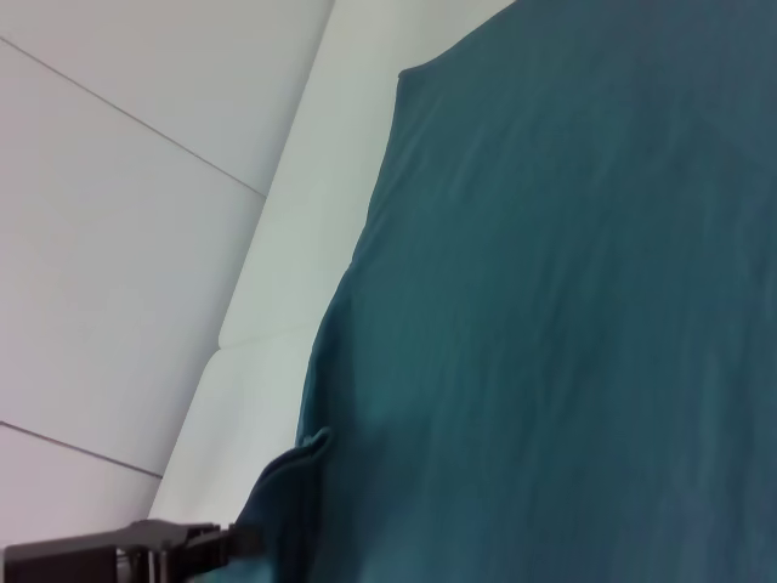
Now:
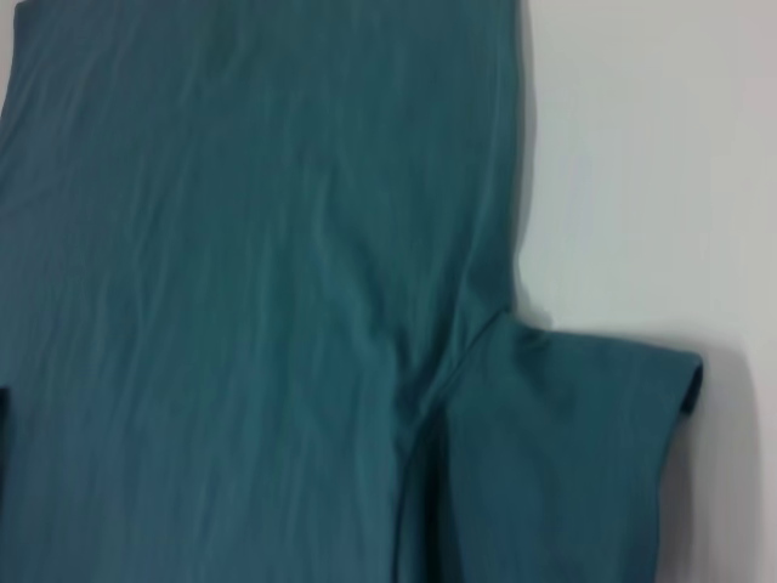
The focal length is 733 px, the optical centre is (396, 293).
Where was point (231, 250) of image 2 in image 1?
[662, 355]
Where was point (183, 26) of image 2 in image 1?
[595, 106]
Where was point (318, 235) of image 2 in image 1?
out of view
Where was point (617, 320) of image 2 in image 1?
out of view
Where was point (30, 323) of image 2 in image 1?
[413, 380]
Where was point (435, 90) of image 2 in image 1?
out of view
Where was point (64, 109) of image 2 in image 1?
[451, 175]
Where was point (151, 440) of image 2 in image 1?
[559, 539]
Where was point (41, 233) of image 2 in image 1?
[425, 293]
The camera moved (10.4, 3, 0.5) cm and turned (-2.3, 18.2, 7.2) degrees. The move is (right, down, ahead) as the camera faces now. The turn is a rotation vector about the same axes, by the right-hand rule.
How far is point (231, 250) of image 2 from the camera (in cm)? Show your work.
Same point in image 1: (662, 355)
Lens distortion: small
Without the rotation = (662, 355) rotated by (2.3, -18.2, -7.2) degrees = (422, 305)
Disparity in x = 422 - 231 = 191 px
Pixels from centre = 422 - 396 = 26 px
Depth = (focal length · move right - pixels from centre · move ahead) / disparity = (733 · 10.4 - 26 · 0.5) / 191 = (7623.2 - 13) / 191 = 7610.2 / 191 = 39.8 cm
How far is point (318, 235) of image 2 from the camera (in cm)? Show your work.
Same point in image 1: out of view, so can't triangulate
Depth by eye ≈ 36.4 cm
